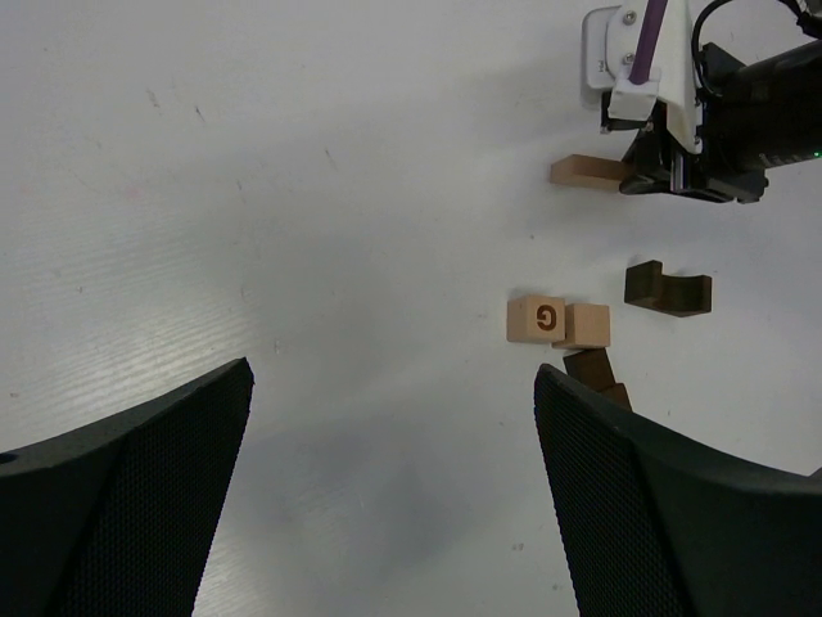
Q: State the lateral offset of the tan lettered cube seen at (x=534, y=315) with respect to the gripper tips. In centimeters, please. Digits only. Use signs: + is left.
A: -8.9
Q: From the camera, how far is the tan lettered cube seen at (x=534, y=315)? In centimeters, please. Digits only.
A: 34.0
